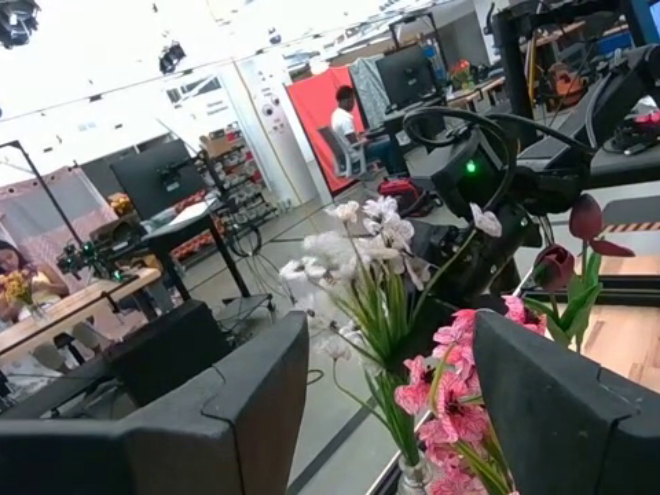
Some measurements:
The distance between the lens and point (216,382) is 0.07 meters.
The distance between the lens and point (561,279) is 0.36 meters.
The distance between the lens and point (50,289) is 2.80 meters.
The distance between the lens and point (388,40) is 5.52 meters.
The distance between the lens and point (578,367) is 0.07 meters.
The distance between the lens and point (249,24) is 5.38 meters.
